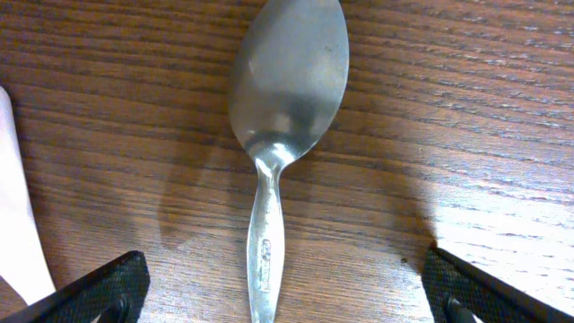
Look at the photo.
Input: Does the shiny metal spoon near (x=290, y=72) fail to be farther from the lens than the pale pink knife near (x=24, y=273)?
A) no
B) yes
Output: B
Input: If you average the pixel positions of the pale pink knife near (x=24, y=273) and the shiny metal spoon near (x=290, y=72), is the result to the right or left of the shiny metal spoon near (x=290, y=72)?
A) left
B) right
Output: A
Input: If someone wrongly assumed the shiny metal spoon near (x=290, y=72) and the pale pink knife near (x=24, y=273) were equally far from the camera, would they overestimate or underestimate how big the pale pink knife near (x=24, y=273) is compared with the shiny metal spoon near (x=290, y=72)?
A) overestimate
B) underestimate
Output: B
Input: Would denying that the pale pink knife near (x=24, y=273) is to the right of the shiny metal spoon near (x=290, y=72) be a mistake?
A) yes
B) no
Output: B
